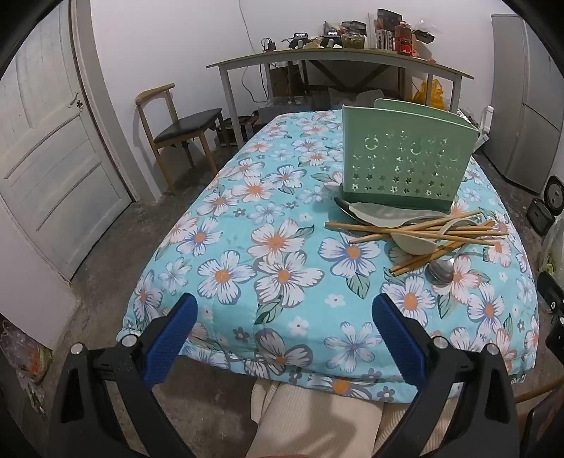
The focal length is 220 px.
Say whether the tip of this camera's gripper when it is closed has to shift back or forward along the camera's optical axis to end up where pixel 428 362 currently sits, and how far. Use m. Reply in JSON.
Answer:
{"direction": "back", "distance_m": 0.076}

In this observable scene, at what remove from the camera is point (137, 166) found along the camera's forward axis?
108.1cm

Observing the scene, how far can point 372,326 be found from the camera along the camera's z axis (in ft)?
0.557

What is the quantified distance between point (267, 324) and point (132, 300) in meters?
0.210

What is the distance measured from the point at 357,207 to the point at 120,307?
103.8 cm

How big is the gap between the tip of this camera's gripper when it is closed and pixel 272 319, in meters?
0.073

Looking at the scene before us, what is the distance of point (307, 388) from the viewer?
0.169 m

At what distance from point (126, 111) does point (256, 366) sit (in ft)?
4.576

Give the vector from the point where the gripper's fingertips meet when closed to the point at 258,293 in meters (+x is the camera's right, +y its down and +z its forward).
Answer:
(-0.023, 0.021, 0.080)

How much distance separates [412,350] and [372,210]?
0.238 metres

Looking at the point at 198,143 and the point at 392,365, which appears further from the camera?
the point at 198,143

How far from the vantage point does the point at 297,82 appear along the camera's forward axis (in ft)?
4.933

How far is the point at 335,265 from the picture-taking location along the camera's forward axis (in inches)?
8.82

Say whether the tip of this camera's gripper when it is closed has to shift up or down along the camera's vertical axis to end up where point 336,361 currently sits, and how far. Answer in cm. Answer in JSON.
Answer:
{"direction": "down", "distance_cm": 7.1}

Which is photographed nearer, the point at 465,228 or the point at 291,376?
the point at 291,376

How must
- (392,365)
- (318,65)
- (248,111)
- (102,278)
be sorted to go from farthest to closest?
(248,111) > (318,65) > (102,278) > (392,365)

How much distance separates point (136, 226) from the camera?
113.1cm

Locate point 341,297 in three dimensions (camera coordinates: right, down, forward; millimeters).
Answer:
(56, 57, 195)

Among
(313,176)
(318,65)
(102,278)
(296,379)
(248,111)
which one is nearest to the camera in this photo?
(296,379)

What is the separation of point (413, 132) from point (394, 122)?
0.089 ft

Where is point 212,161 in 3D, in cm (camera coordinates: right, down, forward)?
(-38.8, -42.3, 112.2)

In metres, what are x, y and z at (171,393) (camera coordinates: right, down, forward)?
(-0.376, 0.530, 0.522)

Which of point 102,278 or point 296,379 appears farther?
point 102,278

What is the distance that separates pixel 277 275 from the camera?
224 millimetres

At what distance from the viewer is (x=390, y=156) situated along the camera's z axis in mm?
227

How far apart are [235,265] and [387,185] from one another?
0.711 feet

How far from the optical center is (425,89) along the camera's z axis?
3.743ft
